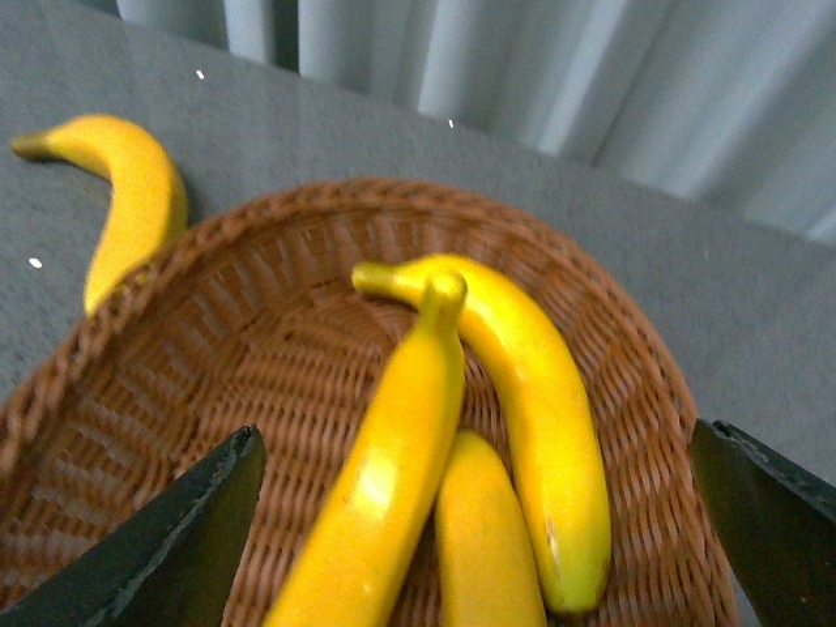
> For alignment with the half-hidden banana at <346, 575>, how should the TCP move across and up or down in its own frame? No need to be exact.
3 centimetres left and 9 centimetres down
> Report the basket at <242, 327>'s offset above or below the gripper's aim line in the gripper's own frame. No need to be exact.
7 centimetres down
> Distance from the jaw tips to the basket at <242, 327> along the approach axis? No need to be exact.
15 centimetres
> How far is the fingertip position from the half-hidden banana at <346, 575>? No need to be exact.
10 centimetres
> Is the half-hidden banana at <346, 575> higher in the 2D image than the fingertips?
no
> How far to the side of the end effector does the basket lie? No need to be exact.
10 centimetres left
